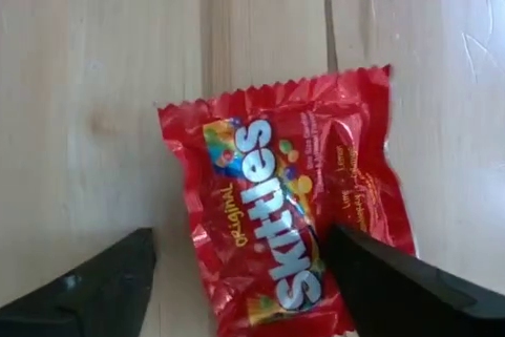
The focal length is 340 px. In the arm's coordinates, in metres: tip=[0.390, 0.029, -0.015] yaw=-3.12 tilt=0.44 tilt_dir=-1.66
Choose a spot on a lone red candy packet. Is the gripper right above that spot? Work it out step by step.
Lone red candy packet: pixel (278, 205)
Going straight down, the gripper lands at: (251, 245)
Offset right in the image ≈ 0.004 m
Offset up in the image ≈ 0.012 m
Image right, in the arm's axes = (cos(yaw), sin(yaw)) = (cos(-3.12), sin(-3.12)) = (-1.000, -0.022)
Image up, in the arm's axes = (-sin(yaw), cos(yaw)) = (0.022, -1.000)
Move = offset right × image right + offset up × image up = 0.004 × (-1.000, -0.022) + 0.012 × (0.022, -1.000) = (-0.004, -0.012) m
New position = tip + move = (0.390, 0.029) + (-0.004, -0.012) = (0.386, 0.017) m
Distance to move = √((-0.004)² + (-0.012)²) = 0.013 m
Lined up (within 0.02 m)? 0.013 < 0.02, so yes
